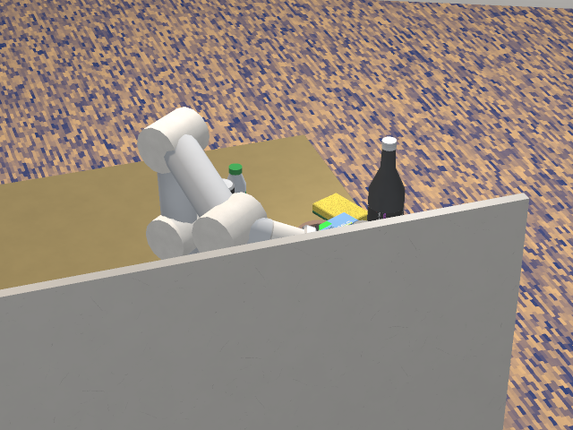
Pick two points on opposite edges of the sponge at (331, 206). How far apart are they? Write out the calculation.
True span ≈ 10.2 cm
Endpoints: (312, 206), (358, 206)
Span in the image = 358 - 312 = 46 px
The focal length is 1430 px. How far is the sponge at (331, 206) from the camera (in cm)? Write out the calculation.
Depth = focal length · true span / span in the image = 1430 · 10.2 / 46 = 317.1 cm
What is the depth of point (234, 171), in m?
3.104
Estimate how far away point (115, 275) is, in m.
2.245
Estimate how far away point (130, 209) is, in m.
3.237
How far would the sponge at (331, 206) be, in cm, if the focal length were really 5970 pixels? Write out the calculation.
Depth = focal length · true span / span in the image = 5970 · 10.2 / 46 = 1323.8 cm
